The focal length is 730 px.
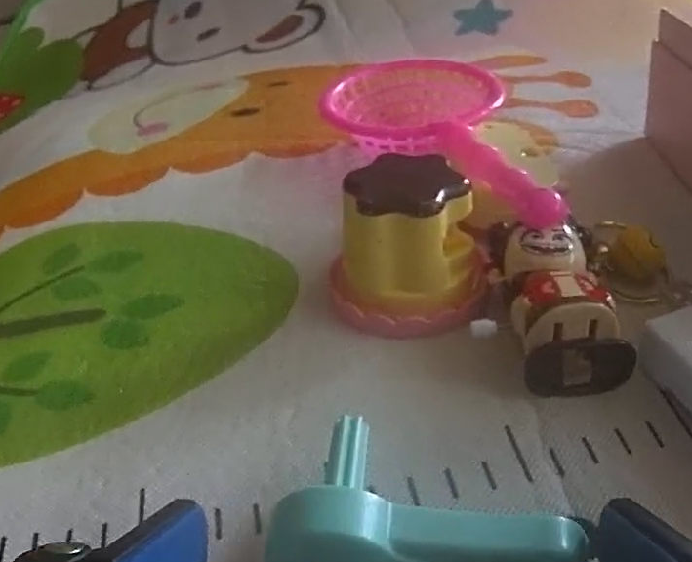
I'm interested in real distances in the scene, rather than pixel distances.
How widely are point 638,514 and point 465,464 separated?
0.07 meters

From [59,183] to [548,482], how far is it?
28.4 cm

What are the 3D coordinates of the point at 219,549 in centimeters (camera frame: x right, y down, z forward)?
(-3.2, 6.5, 16.7)

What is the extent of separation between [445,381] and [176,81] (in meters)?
0.42

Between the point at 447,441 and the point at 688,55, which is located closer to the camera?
the point at 447,441

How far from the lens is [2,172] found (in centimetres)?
42.9

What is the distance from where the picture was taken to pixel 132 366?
23.1 cm

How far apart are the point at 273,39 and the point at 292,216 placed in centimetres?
34.0

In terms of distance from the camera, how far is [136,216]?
312 millimetres

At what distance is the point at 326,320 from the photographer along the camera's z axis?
0.24 metres

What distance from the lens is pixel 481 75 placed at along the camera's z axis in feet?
1.07

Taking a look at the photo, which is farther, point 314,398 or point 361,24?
point 361,24

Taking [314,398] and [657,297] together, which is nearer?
[314,398]

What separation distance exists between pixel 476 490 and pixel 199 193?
0.20m

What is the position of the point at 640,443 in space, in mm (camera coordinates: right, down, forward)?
(80, 44, 184)

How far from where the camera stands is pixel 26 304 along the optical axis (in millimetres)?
267

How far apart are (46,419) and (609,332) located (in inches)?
6.80

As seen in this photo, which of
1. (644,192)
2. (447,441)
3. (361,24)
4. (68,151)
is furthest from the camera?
(361,24)

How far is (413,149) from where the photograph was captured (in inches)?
11.20

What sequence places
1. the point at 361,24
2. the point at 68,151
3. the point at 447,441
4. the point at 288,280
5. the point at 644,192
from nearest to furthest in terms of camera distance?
1. the point at 447,441
2. the point at 288,280
3. the point at 644,192
4. the point at 68,151
5. the point at 361,24

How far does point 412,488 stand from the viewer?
18.0 cm

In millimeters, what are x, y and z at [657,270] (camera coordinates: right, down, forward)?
(108, -5, 238)

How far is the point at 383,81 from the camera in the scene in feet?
1.12
